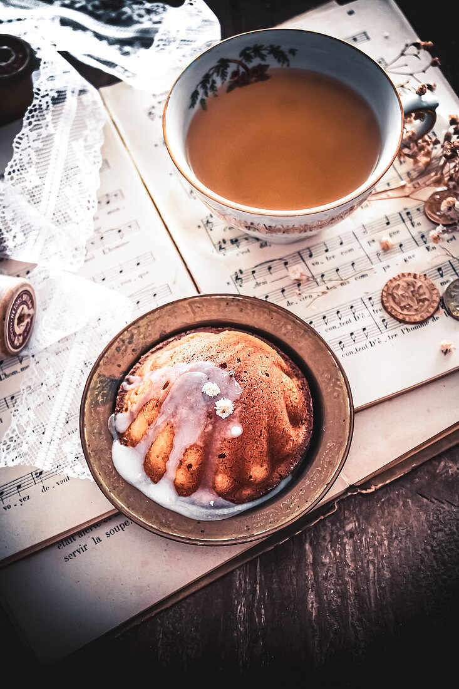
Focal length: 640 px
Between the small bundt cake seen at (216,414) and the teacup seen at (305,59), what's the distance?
around 6.3 inches
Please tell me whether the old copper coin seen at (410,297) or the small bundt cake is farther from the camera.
the old copper coin
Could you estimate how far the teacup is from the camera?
around 11.0 inches
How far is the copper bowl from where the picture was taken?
around 11.2 inches
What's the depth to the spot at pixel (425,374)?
around 11.7 inches
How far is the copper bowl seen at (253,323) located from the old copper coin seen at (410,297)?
around 3.1 inches
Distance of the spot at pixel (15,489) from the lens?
around 11.5 inches
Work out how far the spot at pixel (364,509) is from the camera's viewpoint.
around 12.0 inches
